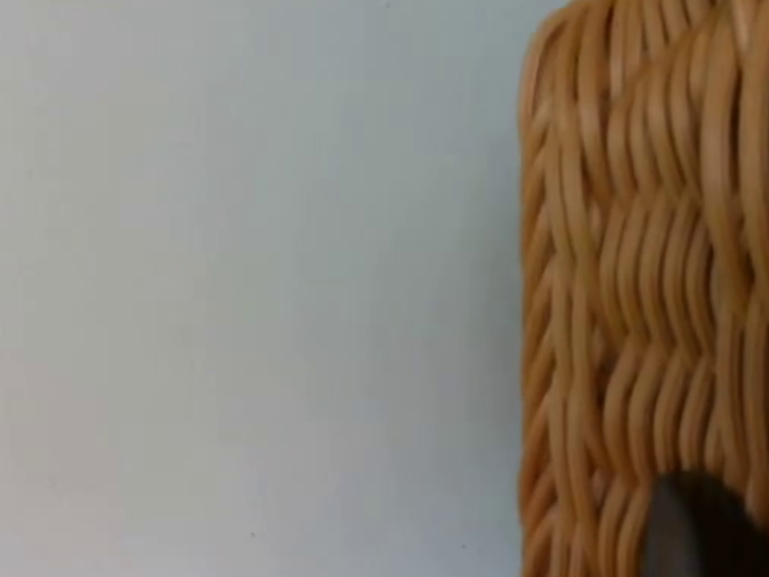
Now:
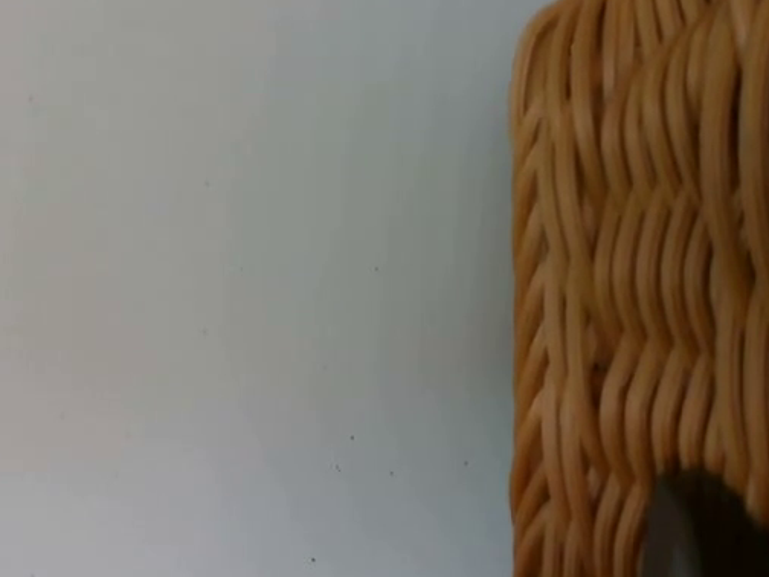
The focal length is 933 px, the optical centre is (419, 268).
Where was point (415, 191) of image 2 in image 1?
[302, 457]
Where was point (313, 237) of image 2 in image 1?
[190, 524]
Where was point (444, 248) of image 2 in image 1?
[340, 511]
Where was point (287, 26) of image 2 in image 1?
[150, 314]
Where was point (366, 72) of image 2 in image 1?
[240, 345]
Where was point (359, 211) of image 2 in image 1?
[241, 488]
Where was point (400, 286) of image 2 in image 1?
[293, 560]
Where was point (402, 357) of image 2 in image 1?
out of view
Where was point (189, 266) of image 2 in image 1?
out of view
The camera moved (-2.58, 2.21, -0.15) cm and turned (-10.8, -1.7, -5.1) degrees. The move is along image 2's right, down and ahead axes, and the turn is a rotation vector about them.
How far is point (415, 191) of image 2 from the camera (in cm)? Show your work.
Match in image 1: (302, 457)
Lens distortion: small
With the camera's turn undone = (302, 457) rotated by (10.8, 1.7, 5.1) degrees = (324, 269)
Shift in x = 324 - 415 = -91 px
Pixels from centre = 324 - 419 = -95 px
Depth = (focal length * move right - pixels from centre * move ahead) / shift = (933 * (-2.58) - (-95) * (-0.15)) / (-91) = (-2407.14 - 14.25) / (-91) = -2421.39 / (-91) = 26.6 cm
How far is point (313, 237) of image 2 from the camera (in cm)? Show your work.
Match in image 1: (190, 524)
Lens distortion: small
With the camera's turn undone = (190, 524) rotated by (10.8, 1.7, 5.1) degrees = (212, 322)
Shift in x = 212 - 313 = -101 px
Pixels from centre = 212 - 419 = -207 px
Depth = (focal length * move right - pixels from centre * move ahead) / shift = (933 * (-2.58) - (-207) * (-0.15)) / (-101) = (-2407.14 - 31.05) / (-101) = -2438.19 / (-101) = 24.1 cm
